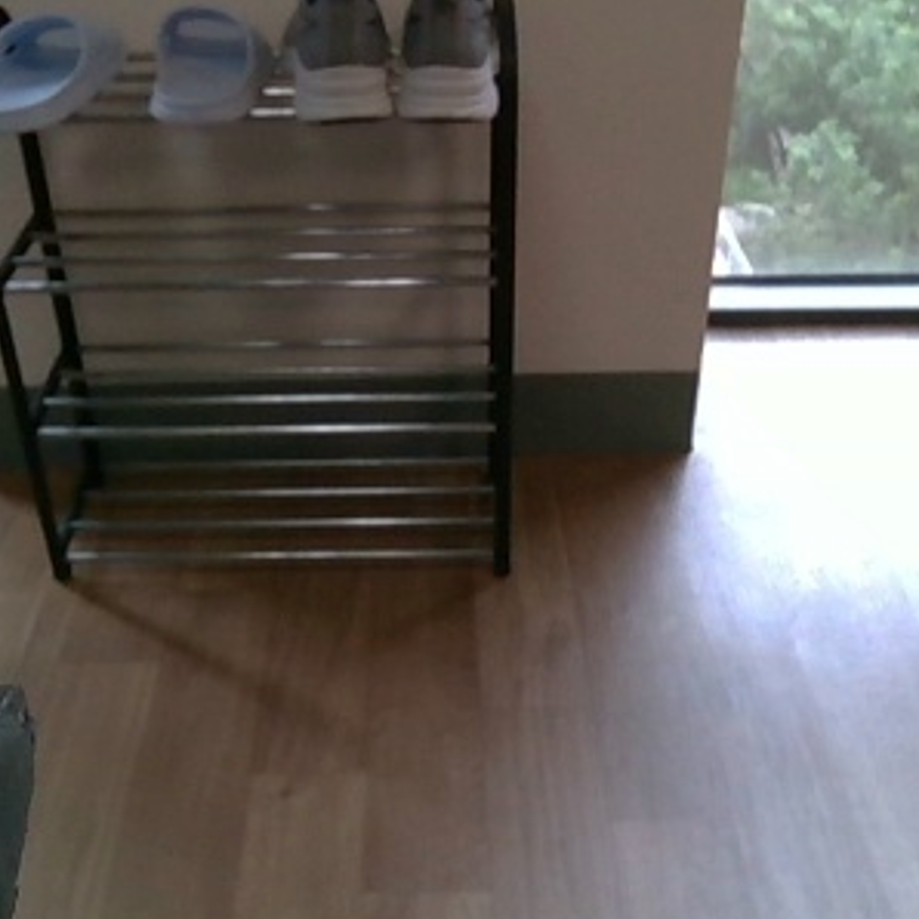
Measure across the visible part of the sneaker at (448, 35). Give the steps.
Physical size: about 7.9 cm
Edge pixels: (405, 35), (494, 35)
Size in the image = 494 - 405 = 89 px
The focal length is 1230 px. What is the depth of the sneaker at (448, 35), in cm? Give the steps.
Distance = focal length * physical size / size in the image = 1230 * 7.9 / 89 = 109.2 cm
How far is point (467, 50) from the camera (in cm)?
106.6
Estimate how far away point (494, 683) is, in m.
1.150
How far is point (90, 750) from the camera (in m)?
1.080
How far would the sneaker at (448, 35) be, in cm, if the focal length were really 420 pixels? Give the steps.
Distance = focal length * physical size / size in the image = 420 * 7.9 / 89 = 37.3 cm
